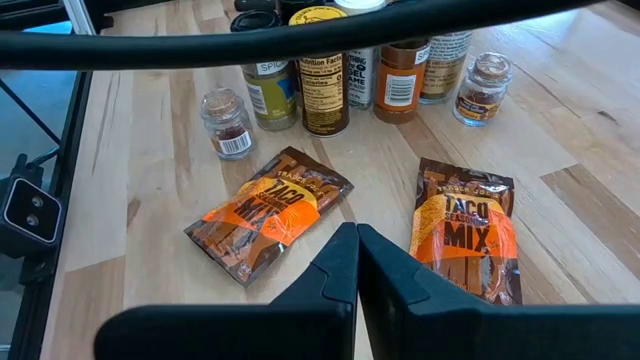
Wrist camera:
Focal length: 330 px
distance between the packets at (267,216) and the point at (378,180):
0.10 m.
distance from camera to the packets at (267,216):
0.25 m.
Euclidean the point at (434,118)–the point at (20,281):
0.38 m.
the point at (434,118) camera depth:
0.33 m.
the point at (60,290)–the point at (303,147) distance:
0.23 m.
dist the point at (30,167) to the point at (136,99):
0.14 m.
